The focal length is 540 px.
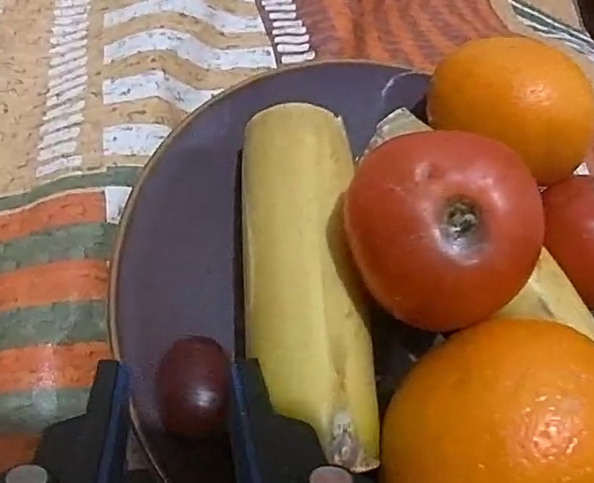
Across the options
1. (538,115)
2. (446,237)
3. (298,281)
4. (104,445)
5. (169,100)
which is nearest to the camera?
(104,445)

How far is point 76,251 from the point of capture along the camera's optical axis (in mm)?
148

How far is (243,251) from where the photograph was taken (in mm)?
155

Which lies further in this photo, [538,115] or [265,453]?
[538,115]

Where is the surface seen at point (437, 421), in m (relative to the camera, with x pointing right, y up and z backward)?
(0.032, -0.038, -0.110)

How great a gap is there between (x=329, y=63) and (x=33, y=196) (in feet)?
0.394

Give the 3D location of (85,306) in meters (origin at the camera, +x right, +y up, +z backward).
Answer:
(-0.058, -0.018, -0.142)

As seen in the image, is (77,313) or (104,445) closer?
(104,445)

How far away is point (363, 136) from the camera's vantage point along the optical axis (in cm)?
19.0

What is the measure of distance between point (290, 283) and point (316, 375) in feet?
0.082

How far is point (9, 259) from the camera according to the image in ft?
0.478

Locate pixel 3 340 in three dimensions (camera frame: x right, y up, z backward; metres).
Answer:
(-0.081, -0.028, -0.134)

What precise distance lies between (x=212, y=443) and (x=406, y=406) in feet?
0.163

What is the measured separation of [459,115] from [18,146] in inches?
5.92

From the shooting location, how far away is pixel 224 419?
128 mm

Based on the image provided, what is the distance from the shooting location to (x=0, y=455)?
119 mm

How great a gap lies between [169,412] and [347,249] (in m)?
0.062

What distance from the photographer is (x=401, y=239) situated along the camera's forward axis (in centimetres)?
11.5

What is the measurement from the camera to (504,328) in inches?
4.72

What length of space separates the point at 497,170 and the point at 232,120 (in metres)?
0.095

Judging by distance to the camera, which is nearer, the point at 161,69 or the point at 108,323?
the point at 108,323

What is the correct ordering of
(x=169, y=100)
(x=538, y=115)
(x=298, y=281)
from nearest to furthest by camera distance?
(x=298, y=281) → (x=538, y=115) → (x=169, y=100)

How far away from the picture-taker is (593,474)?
10.3 cm
